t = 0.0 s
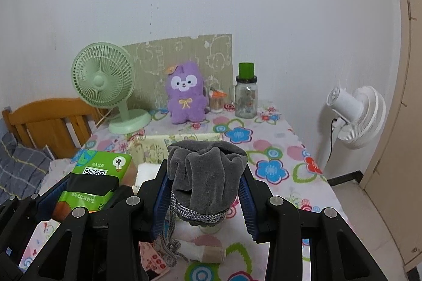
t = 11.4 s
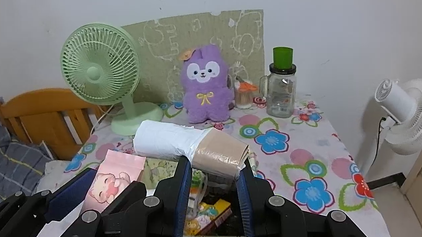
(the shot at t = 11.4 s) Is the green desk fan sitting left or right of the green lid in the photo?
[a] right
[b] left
b
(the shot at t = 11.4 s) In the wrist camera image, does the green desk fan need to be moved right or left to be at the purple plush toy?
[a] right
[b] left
a
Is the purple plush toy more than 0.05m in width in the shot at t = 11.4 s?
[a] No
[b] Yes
b
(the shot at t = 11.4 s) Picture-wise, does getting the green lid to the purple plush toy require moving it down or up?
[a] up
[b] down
b
